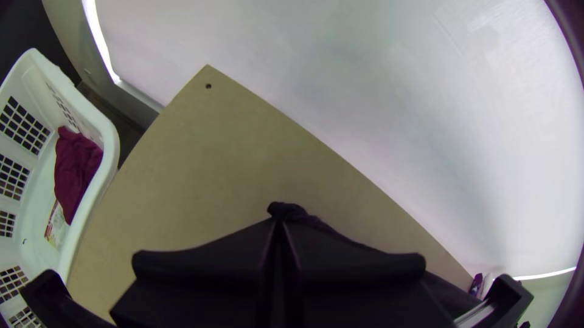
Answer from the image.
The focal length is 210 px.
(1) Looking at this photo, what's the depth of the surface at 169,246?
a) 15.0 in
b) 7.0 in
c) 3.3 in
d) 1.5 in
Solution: b) 7.0 in
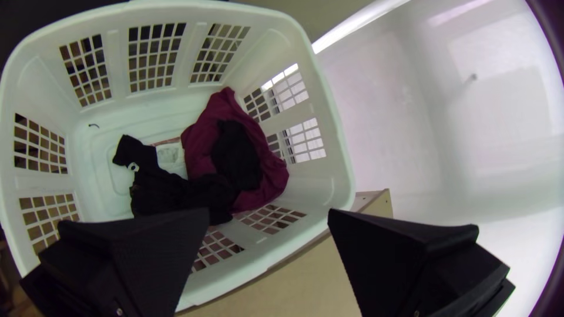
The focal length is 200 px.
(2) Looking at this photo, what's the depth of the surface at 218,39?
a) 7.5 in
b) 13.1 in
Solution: b) 13.1 in
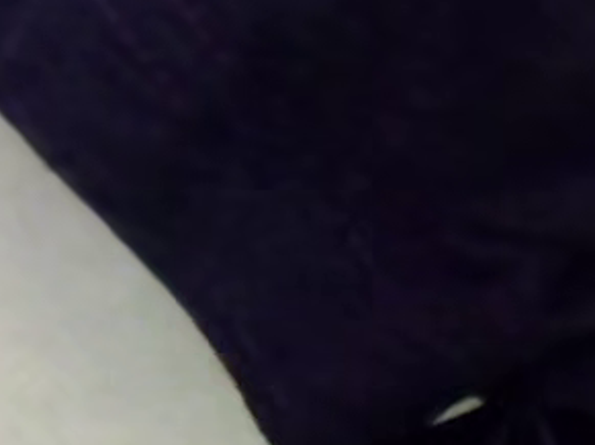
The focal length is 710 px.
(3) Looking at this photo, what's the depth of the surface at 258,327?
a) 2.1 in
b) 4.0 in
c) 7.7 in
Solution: b) 4.0 in
